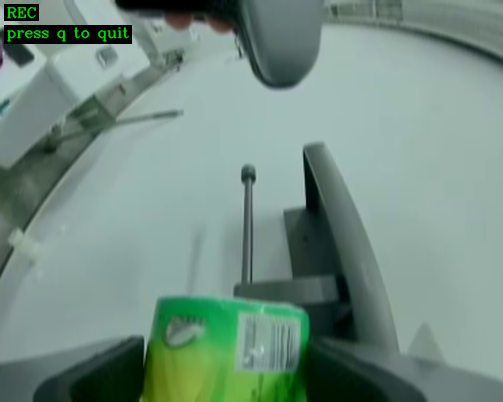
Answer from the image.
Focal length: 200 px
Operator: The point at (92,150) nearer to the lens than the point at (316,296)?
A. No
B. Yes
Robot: A.
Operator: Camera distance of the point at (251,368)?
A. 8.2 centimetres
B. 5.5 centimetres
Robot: B.
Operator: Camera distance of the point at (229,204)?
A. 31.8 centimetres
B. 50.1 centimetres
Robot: A.
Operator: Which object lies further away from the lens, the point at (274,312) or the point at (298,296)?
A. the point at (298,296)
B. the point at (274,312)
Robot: A.
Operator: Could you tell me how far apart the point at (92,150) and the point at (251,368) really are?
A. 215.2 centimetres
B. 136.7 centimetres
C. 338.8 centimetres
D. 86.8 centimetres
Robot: B.
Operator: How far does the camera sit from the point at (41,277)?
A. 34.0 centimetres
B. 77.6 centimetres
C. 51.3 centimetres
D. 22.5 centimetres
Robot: A.
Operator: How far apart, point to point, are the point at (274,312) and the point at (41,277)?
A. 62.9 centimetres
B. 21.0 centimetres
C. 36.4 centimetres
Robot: A.
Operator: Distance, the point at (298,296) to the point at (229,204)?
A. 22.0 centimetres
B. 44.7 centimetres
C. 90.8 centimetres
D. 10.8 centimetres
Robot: A.
